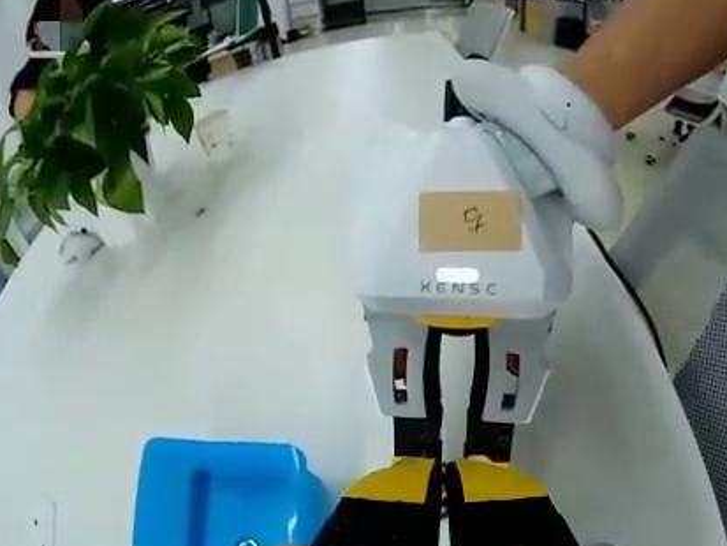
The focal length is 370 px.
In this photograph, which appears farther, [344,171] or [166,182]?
[166,182]

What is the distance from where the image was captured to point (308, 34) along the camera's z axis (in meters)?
5.24

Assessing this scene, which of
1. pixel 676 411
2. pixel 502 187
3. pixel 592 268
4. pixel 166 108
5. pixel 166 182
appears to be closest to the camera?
pixel 502 187

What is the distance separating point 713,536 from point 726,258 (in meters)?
0.21

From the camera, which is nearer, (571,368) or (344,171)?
(571,368)

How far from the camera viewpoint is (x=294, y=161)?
54.2cm

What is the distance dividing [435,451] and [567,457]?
3.99 inches

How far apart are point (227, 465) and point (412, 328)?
16.1 centimetres

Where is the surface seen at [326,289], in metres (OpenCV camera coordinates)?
(-0.034, 0.015, 0.337)

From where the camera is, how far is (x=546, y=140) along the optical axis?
0.279 feet

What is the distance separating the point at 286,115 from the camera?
2.367 ft

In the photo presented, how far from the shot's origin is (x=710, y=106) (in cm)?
113.3

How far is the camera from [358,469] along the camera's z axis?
217 mm

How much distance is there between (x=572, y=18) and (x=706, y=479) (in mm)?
4926

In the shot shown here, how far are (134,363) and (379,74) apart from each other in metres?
0.81

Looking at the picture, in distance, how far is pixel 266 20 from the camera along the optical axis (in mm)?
1300

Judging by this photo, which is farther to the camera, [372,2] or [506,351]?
[372,2]

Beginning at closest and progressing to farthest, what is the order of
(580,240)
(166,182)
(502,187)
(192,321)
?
1. (502,187)
2. (580,240)
3. (192,321)
4. (166,182)

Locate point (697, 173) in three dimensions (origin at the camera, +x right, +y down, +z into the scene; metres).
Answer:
(0.255, -0.086, 0.196)

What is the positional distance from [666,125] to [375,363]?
288.9cm

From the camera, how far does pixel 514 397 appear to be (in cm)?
14.7

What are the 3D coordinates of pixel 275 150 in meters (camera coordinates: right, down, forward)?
(-0.154, -0.203, 0.593)

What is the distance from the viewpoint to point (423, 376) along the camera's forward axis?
0.522ft
